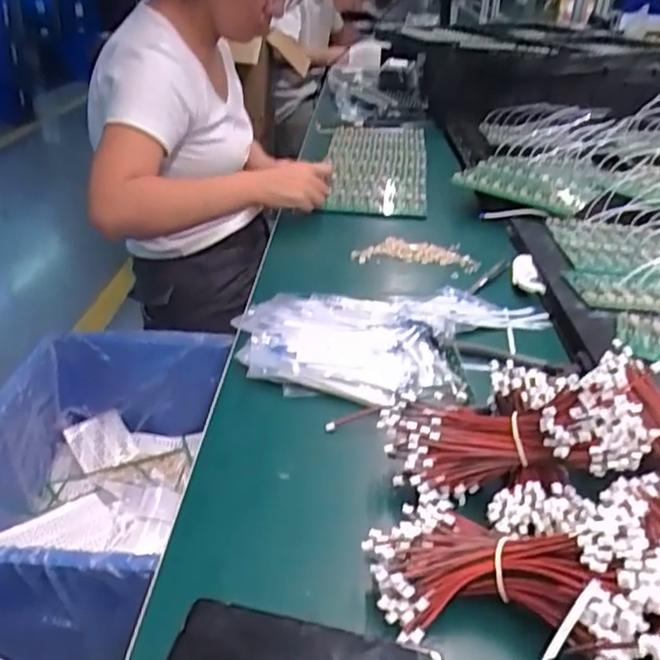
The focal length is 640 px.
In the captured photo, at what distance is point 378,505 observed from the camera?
19.39 inches

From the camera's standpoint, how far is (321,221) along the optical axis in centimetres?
93.9

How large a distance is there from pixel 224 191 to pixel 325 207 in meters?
0.166

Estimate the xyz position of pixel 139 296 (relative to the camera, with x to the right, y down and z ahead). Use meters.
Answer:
(-0.328, -0.057, 1.090)

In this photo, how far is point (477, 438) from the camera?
467 millimetres

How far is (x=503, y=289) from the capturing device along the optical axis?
75.4 centimetres

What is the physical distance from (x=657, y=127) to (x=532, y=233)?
2.048 ft

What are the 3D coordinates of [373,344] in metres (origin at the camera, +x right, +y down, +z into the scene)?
(0.042, 0.014, 0.621)

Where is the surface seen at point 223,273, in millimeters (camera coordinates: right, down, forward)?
(-178, -94, 1058)

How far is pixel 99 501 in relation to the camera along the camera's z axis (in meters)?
0.831

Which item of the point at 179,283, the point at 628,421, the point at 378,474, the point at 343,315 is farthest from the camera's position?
the point at 179,283

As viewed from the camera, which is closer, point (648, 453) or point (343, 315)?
point (648, 453)

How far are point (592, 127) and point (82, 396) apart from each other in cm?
95.9

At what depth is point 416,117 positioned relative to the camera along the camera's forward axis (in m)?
1.430

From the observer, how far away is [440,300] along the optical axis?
2.356ft

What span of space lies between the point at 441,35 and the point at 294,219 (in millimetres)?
783

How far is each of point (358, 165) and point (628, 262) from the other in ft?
1.747

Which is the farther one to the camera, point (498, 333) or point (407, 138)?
point (407, 138)

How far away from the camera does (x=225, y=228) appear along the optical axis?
1.025 meters

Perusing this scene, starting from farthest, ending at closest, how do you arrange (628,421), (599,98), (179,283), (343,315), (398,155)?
1. (599,98)
2. (398,155)
3. (179,283)
4. (343,315)
5. (628,421)

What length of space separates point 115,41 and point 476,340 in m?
0.652

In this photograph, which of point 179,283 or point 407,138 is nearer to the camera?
point 179,283

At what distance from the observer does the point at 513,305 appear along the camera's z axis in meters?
0.730
